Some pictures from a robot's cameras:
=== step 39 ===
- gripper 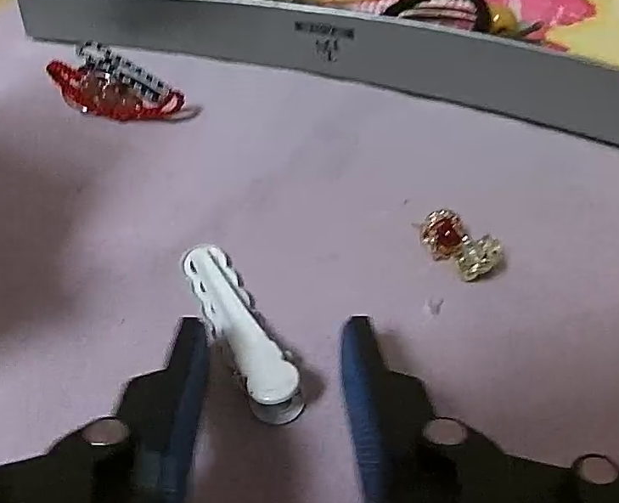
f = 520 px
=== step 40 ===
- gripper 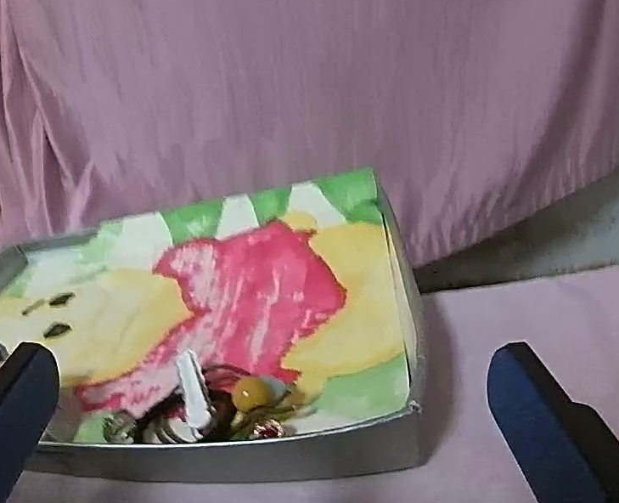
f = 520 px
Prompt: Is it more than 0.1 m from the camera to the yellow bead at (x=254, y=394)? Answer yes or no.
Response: yes

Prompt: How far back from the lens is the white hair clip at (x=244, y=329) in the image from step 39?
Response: 0.131 m

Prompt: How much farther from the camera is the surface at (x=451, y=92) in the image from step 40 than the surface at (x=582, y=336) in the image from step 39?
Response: 0.812 m

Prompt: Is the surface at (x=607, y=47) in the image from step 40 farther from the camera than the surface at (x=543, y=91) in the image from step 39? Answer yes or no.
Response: yes

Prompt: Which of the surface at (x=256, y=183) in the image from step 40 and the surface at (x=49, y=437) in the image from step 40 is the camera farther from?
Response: the surface at (x=256, y=183) in the image from step 40

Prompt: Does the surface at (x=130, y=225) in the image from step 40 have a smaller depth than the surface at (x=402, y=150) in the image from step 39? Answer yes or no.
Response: no

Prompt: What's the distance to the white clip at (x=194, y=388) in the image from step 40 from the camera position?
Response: 0.257 m

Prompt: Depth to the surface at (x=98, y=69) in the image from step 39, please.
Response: 0.204 m

